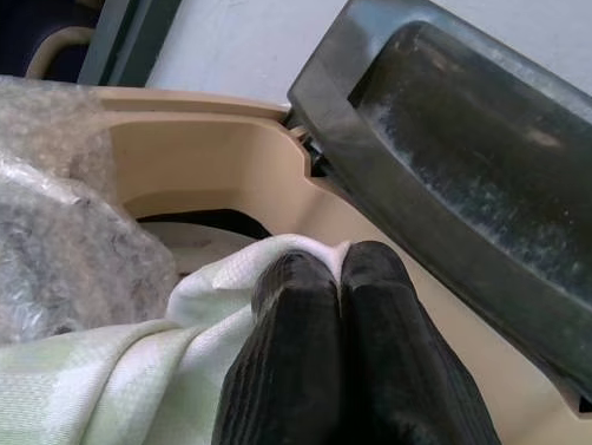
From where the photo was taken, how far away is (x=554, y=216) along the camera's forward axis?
14.46 inches

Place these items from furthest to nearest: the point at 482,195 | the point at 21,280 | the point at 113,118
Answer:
the point at 482,195 → the point at 113,118 → the point at 21,280

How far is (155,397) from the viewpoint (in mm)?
85

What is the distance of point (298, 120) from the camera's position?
0.448 m

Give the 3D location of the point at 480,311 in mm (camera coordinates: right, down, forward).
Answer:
(149, 71, 378)

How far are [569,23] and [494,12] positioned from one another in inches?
2.80

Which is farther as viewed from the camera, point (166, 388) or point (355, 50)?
point (355, 50)

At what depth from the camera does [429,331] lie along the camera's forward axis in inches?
2.65

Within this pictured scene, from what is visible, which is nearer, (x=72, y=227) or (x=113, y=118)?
(x=72, y=227)

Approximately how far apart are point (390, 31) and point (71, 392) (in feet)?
1.297

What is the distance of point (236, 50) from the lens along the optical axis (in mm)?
687

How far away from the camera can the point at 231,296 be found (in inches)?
3.72

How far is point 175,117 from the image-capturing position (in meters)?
0.338

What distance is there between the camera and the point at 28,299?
0.522 ft

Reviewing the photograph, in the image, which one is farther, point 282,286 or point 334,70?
point 334,70

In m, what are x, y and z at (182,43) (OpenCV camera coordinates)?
(-0.173, -0.274, 0.733)

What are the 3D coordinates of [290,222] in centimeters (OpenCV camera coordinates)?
(-0.4, 0.0, 44.6)

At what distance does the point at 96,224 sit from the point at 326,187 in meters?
0.267

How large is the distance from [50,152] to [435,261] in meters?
0.296

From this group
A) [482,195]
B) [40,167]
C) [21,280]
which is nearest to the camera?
[21,280]

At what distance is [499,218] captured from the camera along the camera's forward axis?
38.2 centimetres

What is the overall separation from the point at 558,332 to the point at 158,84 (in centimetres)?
65.7

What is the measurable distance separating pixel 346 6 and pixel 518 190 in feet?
0.714
